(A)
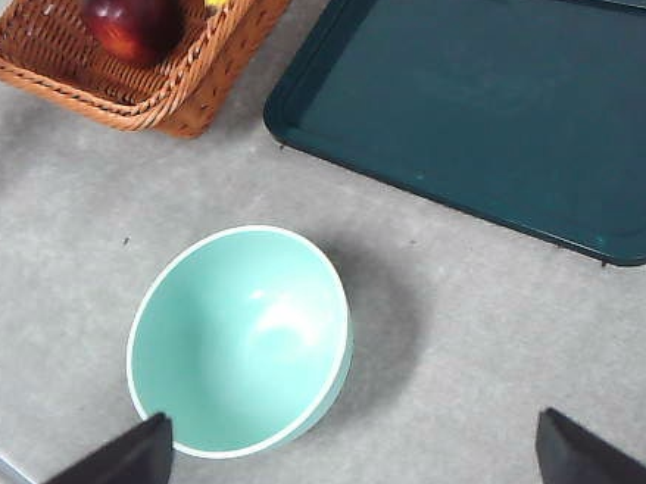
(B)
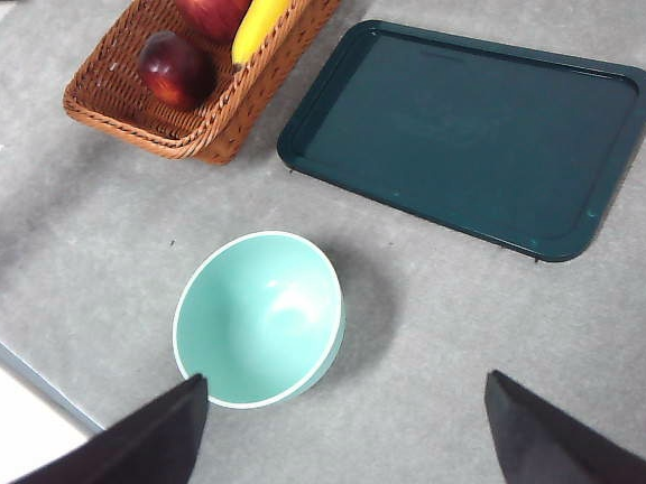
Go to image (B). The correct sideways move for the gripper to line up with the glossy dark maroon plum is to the left.
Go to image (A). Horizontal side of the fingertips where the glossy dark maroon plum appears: left
